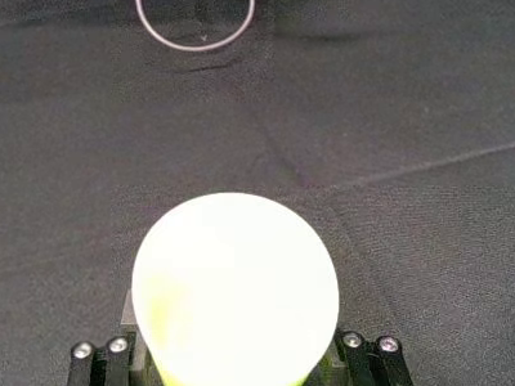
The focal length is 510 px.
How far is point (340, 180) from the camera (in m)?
0.287
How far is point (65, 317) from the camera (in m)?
0.232
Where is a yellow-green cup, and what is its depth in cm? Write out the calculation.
Location: (249, 261)
Opposite edges: (135, 309), (337, 294)
Apparent size = √((337 − 135)² + (309 − 294)²) = 203 px
Real size ≈ 6.2 cm
Depth = focal length × real size ÷ apparent size = 510 × 6.2 ÷ 203 = 15.6 cm
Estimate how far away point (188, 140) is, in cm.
31.8
